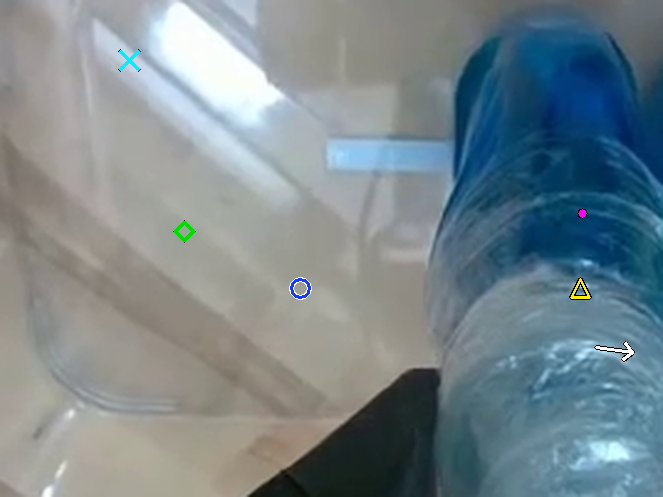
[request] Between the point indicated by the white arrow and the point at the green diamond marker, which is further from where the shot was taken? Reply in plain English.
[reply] That would be the point at the green diamond marker.
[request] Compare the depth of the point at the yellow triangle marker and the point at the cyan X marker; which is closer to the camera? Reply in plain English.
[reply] The point at the yellow triangle marker is the nearer one.
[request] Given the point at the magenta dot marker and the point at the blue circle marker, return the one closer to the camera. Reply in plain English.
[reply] Looks like the point at the magenta dot marker.
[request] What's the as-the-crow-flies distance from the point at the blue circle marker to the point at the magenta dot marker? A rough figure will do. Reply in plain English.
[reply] About 0.16 metres.
